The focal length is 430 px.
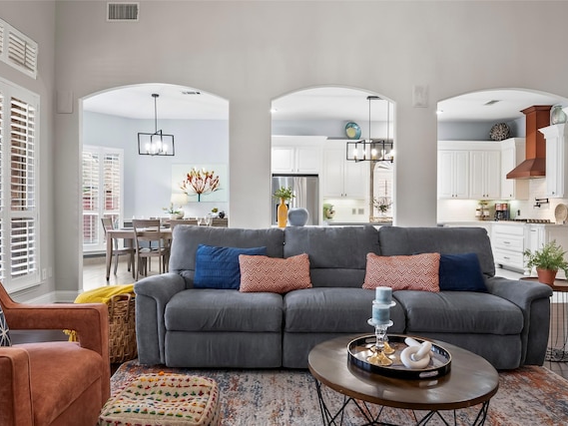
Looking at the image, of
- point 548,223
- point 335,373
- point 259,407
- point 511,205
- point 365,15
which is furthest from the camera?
point 511,205

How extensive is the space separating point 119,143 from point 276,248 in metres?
6.50

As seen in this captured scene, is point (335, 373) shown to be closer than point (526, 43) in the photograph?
Yes

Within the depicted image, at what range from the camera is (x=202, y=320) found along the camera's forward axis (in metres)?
2.87

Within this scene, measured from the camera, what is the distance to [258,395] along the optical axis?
2.58 meters

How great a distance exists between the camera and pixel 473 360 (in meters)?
2.00

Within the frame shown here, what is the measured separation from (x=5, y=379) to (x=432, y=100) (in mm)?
4608

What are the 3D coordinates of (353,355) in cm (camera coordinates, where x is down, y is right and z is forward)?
(64, 31, 195)

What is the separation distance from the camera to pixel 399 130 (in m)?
4.81

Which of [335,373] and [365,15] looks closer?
[335,373]

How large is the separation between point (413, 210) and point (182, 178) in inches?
225

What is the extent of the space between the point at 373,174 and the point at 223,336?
6745 millimetres

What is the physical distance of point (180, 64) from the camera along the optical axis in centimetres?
476

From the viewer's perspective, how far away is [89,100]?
7648 millimetres

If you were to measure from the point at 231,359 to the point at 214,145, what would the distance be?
22.7 feet

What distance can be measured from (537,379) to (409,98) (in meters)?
3.09

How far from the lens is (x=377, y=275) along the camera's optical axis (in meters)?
3.39

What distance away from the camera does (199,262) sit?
343cm

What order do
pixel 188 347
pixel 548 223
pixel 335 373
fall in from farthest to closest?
pixel 548 223, pixel 188 347, pixel 335 373

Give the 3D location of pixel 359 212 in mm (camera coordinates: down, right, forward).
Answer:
(-21, 1595, 9111)

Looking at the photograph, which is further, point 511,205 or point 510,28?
point 511,205

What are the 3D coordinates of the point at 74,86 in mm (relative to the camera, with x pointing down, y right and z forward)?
(-1399, -2314, 4779)

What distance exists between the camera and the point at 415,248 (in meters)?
3.60
